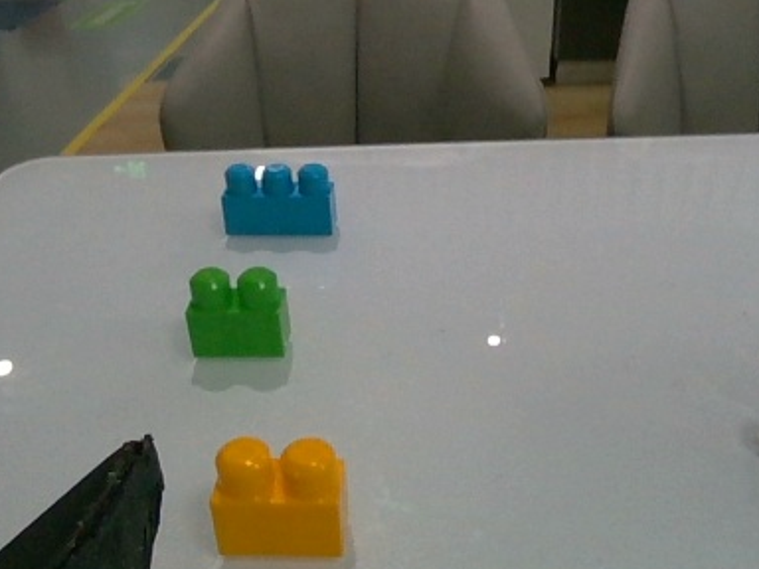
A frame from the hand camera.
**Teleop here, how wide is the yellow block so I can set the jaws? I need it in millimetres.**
Roughly 66 mm

